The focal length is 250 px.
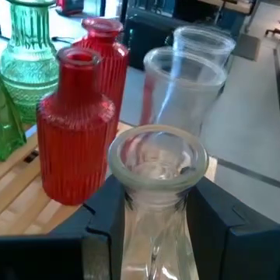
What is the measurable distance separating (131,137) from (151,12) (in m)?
3.58

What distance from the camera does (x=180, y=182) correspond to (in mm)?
84

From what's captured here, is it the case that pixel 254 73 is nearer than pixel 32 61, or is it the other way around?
pixel 32 61

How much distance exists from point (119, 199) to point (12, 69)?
0.746ft

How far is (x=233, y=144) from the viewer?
7.206 feet

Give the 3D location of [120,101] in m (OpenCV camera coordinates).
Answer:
(-0.019, -0.038, 0.246)

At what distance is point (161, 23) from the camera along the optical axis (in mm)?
2917

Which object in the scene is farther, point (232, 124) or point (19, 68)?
point (232, 124)

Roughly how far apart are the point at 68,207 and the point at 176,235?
14.3 cm

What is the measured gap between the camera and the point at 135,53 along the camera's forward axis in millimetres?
3105

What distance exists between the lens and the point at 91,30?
0.20m

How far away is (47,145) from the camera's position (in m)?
0.18

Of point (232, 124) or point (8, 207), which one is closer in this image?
point (8, 207)

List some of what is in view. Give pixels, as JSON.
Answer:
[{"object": "clear bottle", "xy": [157, 179]}]

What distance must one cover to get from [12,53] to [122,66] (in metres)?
0.12

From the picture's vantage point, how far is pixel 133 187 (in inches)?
3.26

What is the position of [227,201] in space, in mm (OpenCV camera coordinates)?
(26, 18, 76)

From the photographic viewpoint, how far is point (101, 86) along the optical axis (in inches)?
8.51
